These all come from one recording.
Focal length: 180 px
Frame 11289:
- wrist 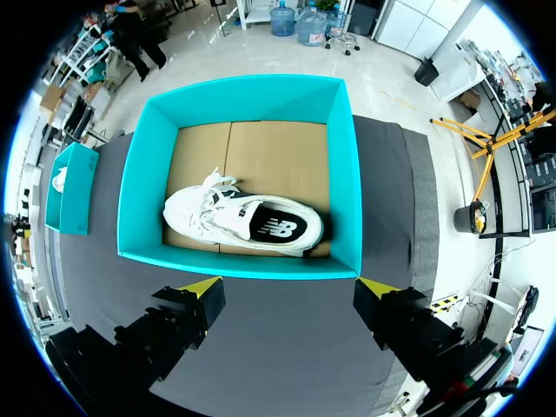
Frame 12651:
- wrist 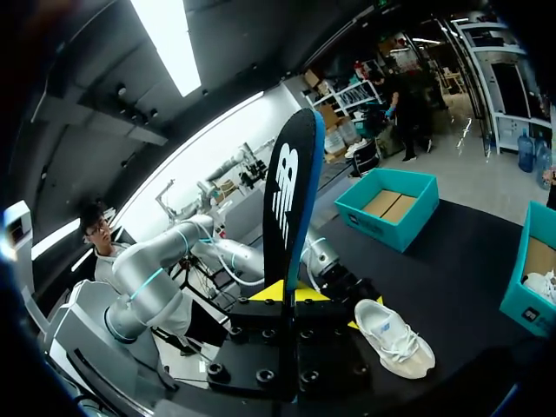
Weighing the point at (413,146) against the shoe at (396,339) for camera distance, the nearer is the shoe at (396,339).
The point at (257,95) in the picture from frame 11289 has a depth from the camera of 27.3 cm.
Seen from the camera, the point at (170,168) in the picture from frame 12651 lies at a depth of 389.1 cm.
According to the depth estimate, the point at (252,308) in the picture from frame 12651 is 7.7 cm from the camera.
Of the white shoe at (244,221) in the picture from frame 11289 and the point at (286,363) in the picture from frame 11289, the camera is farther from the point at (286,363) in the picture from frame 11289.
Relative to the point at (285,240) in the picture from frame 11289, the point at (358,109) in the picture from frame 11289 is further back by 91.7 cm.
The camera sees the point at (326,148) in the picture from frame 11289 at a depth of 35.5 cm.
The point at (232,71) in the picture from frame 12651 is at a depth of 332.6 cm.
